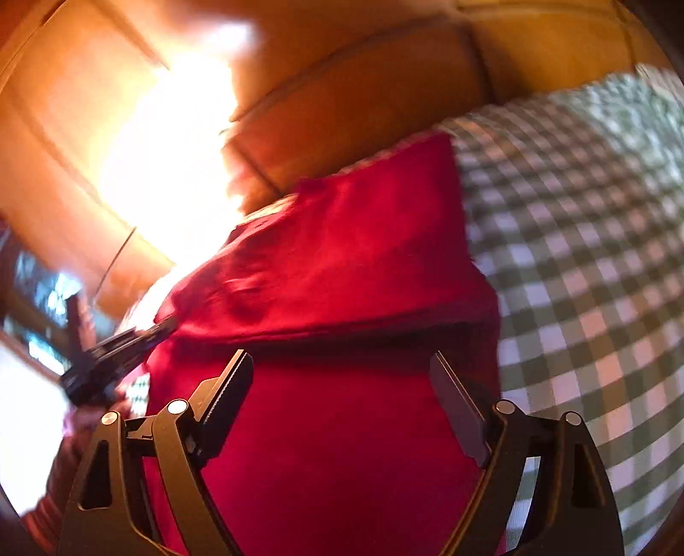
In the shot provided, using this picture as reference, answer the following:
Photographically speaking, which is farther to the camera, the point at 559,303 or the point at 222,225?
the point at 222,225

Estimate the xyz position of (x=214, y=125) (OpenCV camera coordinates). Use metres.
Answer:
(-0.208, -0.262, 0.333)

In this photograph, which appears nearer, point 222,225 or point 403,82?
point 403,82

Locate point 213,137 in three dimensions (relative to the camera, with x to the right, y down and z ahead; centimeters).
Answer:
(-21.5, -24.9, 35.1)

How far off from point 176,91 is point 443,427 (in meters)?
0.517

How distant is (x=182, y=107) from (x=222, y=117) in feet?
0.259

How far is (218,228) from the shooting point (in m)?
0.521

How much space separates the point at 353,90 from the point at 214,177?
291mm

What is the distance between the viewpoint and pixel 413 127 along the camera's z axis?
331mm

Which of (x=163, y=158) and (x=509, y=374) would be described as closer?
(x=509, y=374)

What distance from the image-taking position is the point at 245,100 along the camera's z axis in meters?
0.303

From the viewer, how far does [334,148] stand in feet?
1.211

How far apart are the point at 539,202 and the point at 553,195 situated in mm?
17

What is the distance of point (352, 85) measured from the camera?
0.939ft

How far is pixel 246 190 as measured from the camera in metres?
0.443

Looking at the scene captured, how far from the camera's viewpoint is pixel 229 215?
0.494 m

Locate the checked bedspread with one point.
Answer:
[577, 257]

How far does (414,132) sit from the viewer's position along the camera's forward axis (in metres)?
0.337
